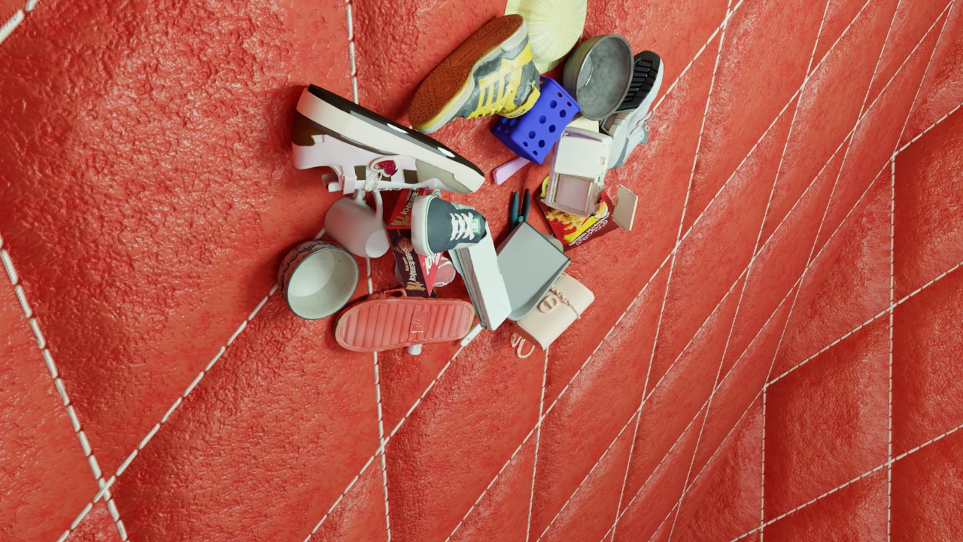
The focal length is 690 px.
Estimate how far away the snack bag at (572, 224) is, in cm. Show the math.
Edge pixels: (547, 175), (578, 245)
Physical span parallel to the image plane ≈ 14.9 cm
Span in the image = √((578 − 547)² + (245 − 175)²) = 77 px
Depth = focal length × physical span ÷ span in the image = 690 × 14.9 ÷ 77 = 133.5 cm
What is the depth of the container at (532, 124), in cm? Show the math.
Edge pixels: (562, 87), (511, 150)
Physical span parallel to the image plane ≈ 13.2 cm
Span in the image = √((562 − 511)² + (150 − 87)²) = 81 px
Depth = focal length × physical span ÷ span in the image = 690 × 13.2 ÷ 81 = 112.4 cm
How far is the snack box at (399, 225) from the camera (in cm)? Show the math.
Edge pixels: (404, 189), (425, 297)
Physical span parallel to the image plane ≈ 16.8 cm
Span in the image = √((425 − 404)² + (297 − 189)²) = 110 px
Depth = focal length × physical span ÷ span in the image = 690 × 16.8 ÷ 110 = 105.4 cm
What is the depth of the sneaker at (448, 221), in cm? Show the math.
Edge pixels: (410, 225), (486, 225)
Physical span parallel to the image plane ≈ 11.1 cm
Span in the image = 486 − 410 = 76 px
Depth = focal length × physical span ÷ span in the image = 690 × 11.1 ÷ 76 = 100.8 cm
